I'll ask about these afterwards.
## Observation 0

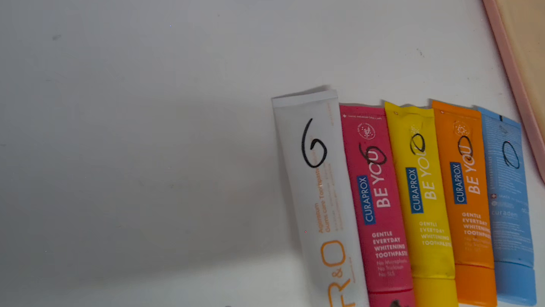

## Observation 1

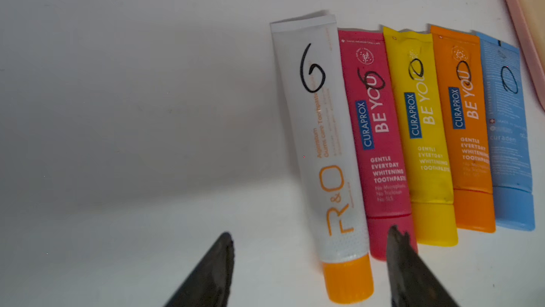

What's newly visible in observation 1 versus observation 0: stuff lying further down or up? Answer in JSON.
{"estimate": "down"}
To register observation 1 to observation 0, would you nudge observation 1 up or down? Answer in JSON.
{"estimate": "down"}
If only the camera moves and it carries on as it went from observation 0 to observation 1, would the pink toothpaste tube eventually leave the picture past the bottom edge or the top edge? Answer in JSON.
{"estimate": "the top edge"}
